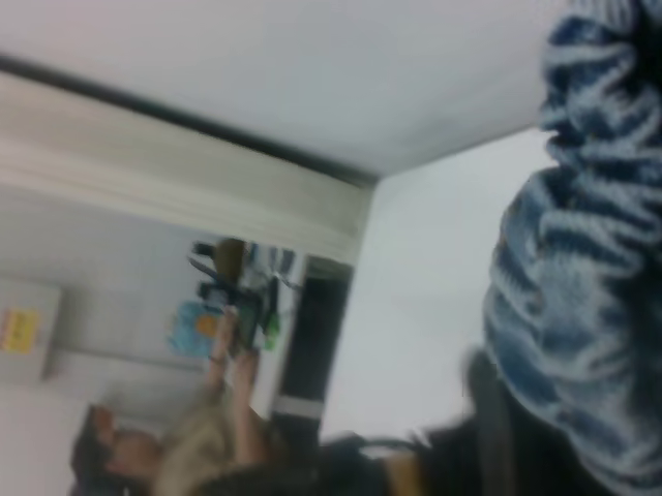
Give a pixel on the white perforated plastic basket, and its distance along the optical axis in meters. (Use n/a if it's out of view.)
n/a
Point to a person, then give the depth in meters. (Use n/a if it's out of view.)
[197, 456], 2.09 m
